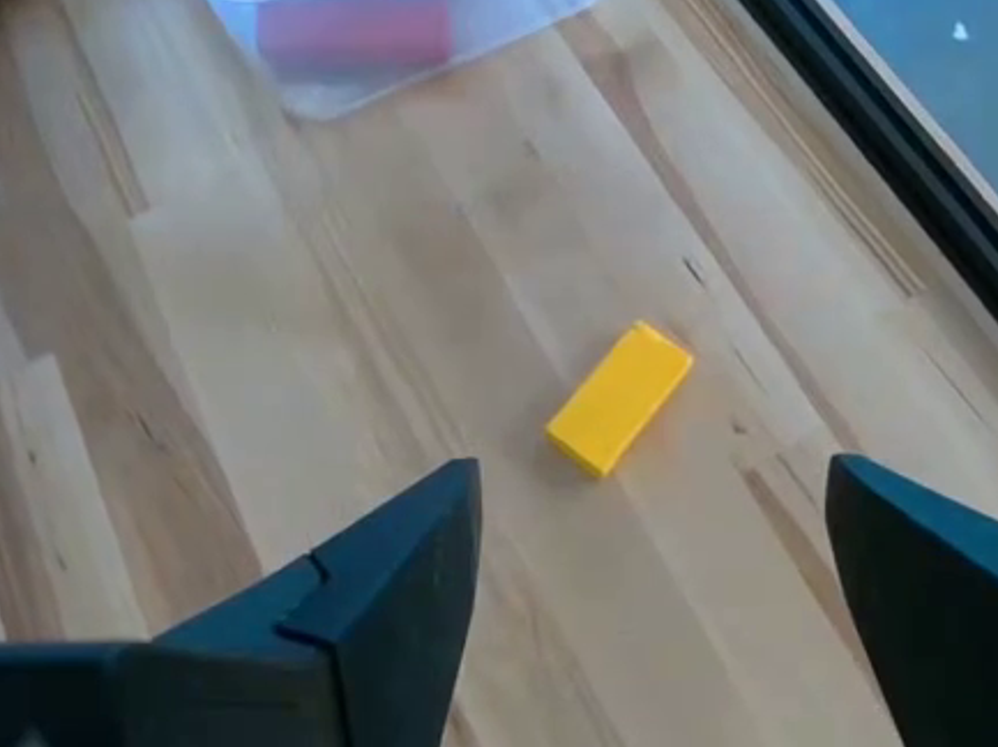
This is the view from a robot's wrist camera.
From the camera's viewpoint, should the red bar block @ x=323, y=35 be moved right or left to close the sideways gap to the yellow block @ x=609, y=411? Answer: right
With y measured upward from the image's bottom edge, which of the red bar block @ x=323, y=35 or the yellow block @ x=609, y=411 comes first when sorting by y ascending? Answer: the yellow block
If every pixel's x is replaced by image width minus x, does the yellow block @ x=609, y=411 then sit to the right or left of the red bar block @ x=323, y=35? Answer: left
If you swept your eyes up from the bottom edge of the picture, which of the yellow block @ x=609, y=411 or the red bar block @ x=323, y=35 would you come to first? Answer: the yellow block
